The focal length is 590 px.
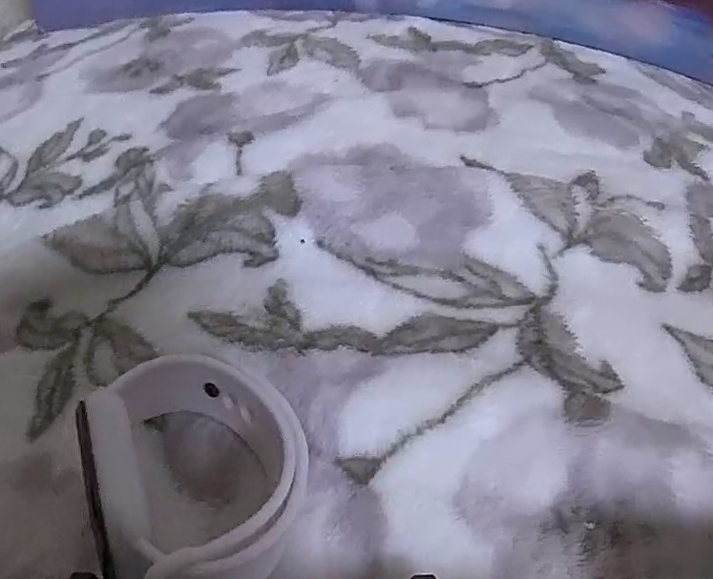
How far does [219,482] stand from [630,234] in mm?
155

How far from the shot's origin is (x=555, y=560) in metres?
0.120

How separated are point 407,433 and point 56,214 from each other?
147 mm

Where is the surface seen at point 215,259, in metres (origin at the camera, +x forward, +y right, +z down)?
(0.177, -0.043, -0.010)

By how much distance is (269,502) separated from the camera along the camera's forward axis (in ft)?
0.383

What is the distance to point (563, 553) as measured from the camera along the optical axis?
12.1 cm

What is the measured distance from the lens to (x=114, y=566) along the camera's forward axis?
103 millimetres

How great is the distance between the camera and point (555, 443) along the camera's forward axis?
13.6 cm

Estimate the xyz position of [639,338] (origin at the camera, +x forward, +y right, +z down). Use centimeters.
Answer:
(16.3, 8.6, 1.0)

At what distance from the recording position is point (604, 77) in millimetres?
264

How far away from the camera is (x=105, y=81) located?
259mm

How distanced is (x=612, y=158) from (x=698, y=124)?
80 millimetres

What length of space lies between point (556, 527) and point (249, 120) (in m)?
0.181

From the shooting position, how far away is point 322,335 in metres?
0.159

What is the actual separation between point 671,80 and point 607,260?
0.172 meters

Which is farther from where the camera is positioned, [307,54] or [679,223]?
[307,54]

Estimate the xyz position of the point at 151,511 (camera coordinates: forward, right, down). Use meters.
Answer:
(0.125, -0.048, 0.052)

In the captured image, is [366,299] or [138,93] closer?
[366,299]

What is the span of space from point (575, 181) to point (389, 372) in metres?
0.112

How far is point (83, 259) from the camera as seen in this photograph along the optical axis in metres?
0.165

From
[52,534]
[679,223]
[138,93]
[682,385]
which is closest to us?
[52,534]

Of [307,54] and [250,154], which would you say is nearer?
[250,154]

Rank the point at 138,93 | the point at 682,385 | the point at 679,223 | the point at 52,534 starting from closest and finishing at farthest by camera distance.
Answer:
the point at 52,534
the point at 682,385
the point at 679,223
the point at 138,93
